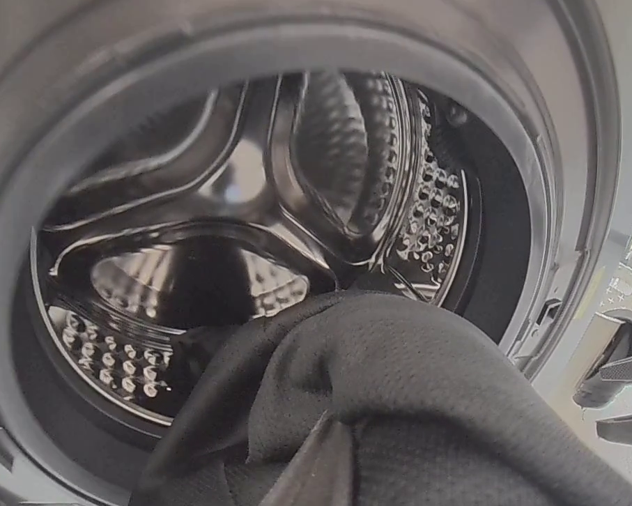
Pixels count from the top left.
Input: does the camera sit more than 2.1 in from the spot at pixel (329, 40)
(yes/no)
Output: yes
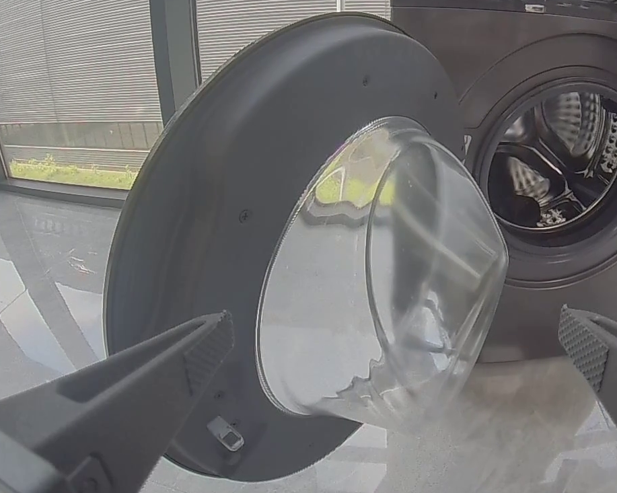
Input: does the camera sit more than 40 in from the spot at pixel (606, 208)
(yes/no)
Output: no
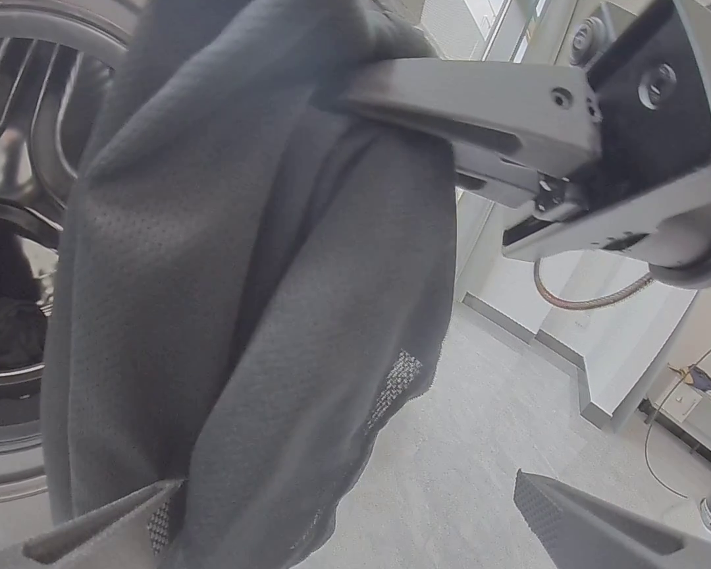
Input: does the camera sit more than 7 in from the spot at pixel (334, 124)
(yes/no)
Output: no
